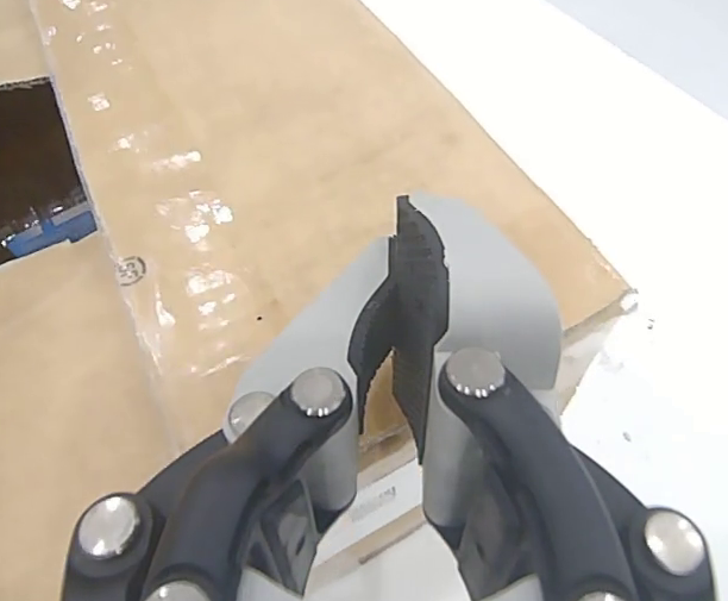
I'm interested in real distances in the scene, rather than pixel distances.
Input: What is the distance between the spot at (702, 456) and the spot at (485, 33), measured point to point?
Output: Going straight from the spot at (702, 456) to the spot at (485, 33) covers 13.1 inches.
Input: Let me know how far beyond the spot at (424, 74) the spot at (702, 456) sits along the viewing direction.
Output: Relative to the spot at (424, 74), the spot at (702, 456) is further back by 3.4 inches.
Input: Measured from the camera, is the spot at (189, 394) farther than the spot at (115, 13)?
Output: No
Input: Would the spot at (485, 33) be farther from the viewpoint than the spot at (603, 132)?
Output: Yes
